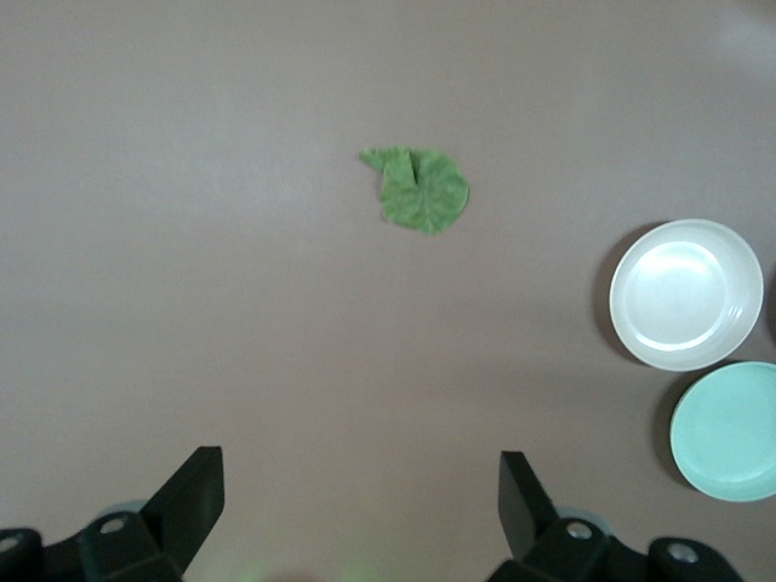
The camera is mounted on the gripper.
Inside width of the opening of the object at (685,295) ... 0.183 m
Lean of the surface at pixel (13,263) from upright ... 90 degrees
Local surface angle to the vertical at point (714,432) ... 89 degrees
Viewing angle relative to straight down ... 7 degrees
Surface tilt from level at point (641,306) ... 1 degree
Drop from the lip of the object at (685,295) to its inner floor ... 0.012 m
